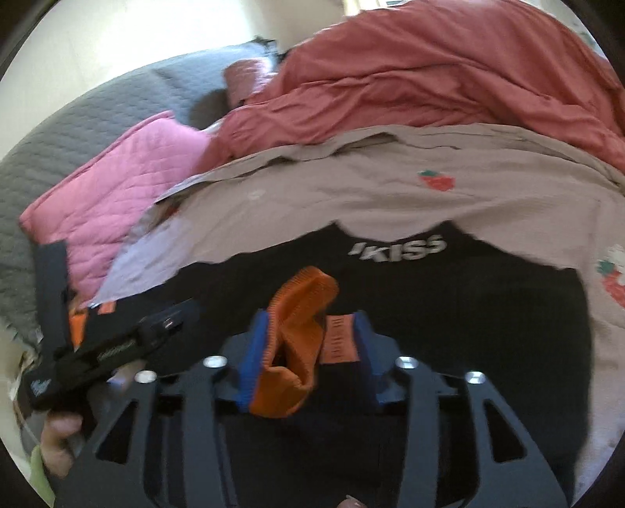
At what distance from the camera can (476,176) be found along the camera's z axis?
26.3 centimetres

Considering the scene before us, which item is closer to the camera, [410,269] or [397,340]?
[397,340]

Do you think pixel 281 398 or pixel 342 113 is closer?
pixel 281 398

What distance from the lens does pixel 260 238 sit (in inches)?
12.89

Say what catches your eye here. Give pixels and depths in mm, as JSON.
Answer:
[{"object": "black shirt", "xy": [449, 313], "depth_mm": 163}]

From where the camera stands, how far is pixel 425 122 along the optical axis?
0.403m

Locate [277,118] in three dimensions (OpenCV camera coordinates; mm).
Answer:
(-77, -325, 489)

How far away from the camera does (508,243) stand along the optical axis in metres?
0.188

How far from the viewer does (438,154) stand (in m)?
0.338

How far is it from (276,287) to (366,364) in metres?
0.170

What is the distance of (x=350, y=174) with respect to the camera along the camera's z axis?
0.370 metres

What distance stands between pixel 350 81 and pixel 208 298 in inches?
19.47

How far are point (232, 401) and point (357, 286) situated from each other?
16.5 cm

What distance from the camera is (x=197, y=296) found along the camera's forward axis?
26.5 cm

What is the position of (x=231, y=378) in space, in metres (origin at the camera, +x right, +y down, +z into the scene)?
(-0.028, 0.043, 0.074)

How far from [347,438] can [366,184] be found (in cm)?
31.2

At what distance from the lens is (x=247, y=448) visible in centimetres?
12.9

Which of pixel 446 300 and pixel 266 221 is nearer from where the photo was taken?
pixel 446 300
